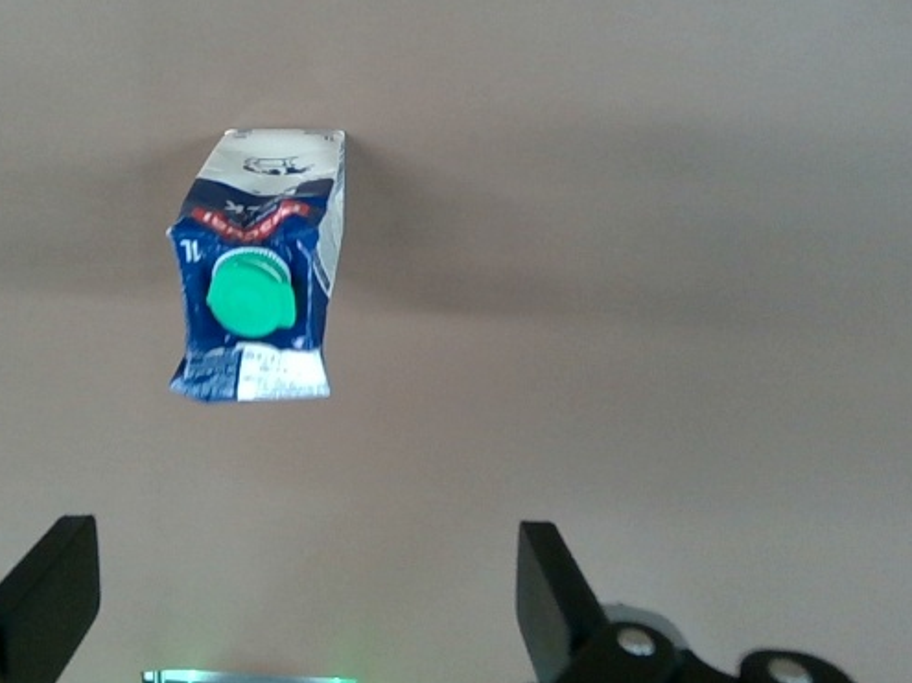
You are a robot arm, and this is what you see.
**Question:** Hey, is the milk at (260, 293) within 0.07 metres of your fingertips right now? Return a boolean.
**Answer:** false

